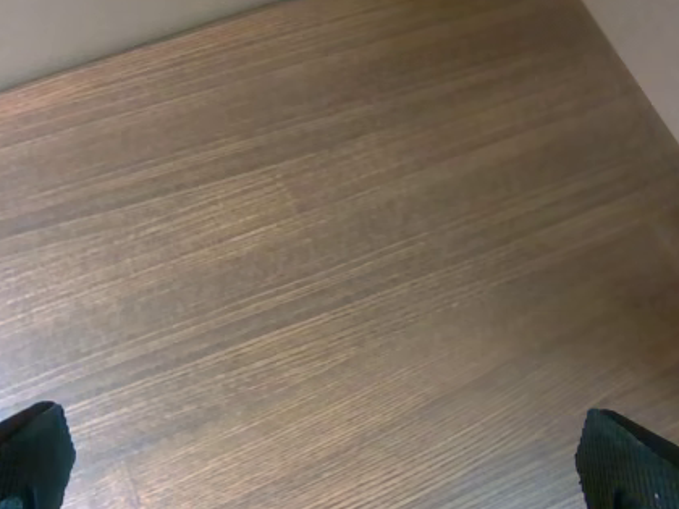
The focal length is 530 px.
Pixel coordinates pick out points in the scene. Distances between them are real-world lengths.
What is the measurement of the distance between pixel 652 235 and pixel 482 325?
0.16 m

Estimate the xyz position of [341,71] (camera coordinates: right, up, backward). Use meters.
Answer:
(0.002, 0.150, -0.425)

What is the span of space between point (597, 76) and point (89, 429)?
1.580 feet

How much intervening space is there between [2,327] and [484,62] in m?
0.42

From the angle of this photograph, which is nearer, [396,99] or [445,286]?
[445,286]

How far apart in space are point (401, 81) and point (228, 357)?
0.846 ft

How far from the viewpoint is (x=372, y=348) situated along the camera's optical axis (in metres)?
0.37

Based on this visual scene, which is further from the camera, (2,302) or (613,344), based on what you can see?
(613,344)

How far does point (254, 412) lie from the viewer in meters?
0.35

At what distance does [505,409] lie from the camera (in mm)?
366

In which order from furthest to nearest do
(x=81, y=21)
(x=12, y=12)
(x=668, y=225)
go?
(x=668, y=225)
(x=81, y=21)
(x=12, y=12)

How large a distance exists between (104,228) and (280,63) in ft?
0.62

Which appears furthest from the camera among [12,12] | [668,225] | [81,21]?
[668,225]

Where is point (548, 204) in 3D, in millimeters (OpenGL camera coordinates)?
(163, 39, -414)

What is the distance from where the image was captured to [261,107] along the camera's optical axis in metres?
0.41

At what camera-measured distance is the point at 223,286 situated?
1.203 ft

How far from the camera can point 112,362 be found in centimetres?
34.4

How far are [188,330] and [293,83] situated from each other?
0.689 ft

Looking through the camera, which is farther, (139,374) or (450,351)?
(450,351)

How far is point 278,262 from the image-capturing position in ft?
1.23

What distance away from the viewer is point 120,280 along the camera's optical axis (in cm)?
35.9

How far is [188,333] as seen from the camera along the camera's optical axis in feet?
1.17

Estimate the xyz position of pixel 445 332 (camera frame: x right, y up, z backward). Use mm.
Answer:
(75, -55, -376)
